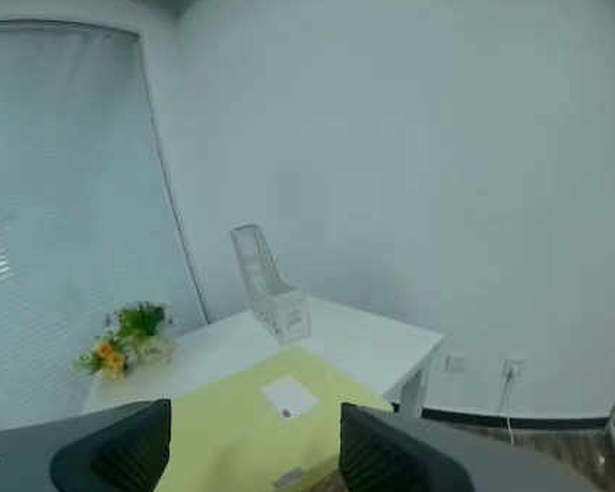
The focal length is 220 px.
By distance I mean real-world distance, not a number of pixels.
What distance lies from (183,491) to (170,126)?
4.730ft

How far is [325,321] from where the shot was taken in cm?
59.2

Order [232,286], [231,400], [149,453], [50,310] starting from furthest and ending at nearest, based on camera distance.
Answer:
[232,286], [50,310], [231,400], [149,453]

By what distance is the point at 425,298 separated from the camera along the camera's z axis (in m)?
0.816

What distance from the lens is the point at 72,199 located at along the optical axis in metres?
0.577

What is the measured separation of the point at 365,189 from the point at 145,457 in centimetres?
92.2

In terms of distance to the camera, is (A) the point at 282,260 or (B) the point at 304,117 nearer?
(B) the point at 304,117

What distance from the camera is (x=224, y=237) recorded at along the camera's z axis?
46.66 inches

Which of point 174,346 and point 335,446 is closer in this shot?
point 335,446

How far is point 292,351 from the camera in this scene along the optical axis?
16.09 inches

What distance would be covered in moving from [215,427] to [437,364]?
0.913 m

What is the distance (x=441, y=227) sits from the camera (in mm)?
771

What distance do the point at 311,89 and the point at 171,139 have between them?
0.746 metres

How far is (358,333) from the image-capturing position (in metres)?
0.505

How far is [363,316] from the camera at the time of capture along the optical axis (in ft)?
1.924

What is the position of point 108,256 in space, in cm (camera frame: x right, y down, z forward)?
(-81.0, 0.7, 68.6)

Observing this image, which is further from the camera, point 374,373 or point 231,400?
point 374,373

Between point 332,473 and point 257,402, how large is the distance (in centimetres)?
15.8

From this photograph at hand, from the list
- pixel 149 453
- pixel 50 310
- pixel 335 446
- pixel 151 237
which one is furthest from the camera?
pixel 151 237

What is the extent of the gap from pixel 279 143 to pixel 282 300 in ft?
2.527

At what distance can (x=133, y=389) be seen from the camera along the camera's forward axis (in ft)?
1.164

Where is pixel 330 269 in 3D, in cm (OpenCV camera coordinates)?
(10.3, 10.0, 97.4)

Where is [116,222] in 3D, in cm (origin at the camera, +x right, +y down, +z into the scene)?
(-80.1, -13.9, 73.4)
